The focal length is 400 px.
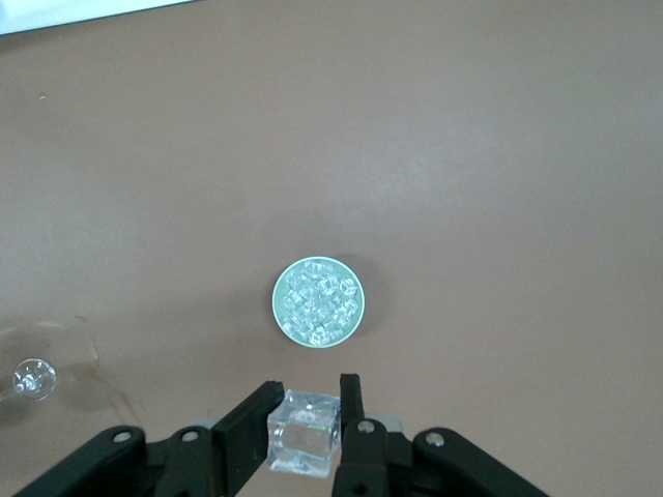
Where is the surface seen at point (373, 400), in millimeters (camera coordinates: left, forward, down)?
(-64, 644, 242)

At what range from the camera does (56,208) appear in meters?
0.634

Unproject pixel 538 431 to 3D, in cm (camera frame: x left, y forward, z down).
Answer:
(-33.0, 64.1, 29.2)

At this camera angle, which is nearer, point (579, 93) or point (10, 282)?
point (579, 93)

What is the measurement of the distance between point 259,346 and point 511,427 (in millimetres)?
426

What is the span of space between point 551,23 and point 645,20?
0.135 meters

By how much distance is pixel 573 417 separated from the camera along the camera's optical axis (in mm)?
637

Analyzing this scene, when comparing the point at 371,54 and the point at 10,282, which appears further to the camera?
the point at 10,282

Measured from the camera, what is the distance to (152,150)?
0.624m

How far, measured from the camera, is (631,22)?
0.590 metres

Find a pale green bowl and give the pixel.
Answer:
(279,300)

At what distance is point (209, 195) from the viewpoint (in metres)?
0.627

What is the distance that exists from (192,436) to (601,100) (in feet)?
2.351

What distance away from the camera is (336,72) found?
0.608 metres

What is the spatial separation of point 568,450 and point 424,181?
1.619 ft

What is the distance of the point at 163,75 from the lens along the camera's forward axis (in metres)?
0.614

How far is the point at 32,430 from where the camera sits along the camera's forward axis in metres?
0.663

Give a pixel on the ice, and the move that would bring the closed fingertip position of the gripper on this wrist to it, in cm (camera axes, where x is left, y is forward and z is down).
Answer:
(319,303), offset (1.1, 43.9, 2.1)
